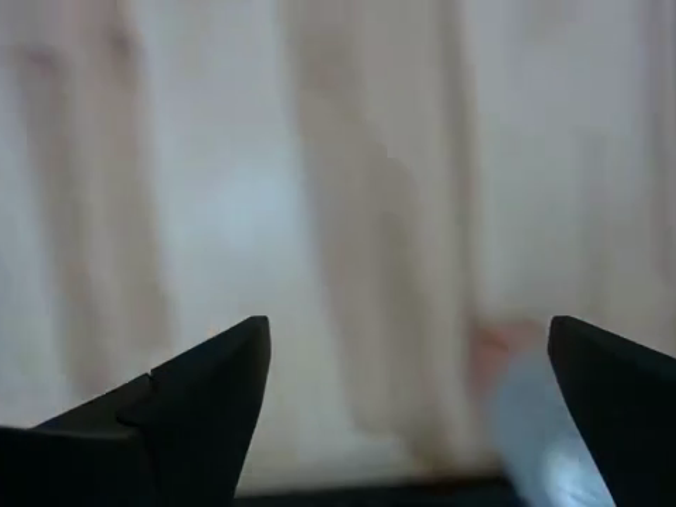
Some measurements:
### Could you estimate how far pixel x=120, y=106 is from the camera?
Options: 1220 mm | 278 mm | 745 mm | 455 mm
278 mm

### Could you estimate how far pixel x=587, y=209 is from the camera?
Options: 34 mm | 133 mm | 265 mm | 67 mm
265 mm

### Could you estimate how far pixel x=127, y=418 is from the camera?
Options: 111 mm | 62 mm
62 mm

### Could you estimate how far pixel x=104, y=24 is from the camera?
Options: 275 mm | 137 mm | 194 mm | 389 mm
275 mm

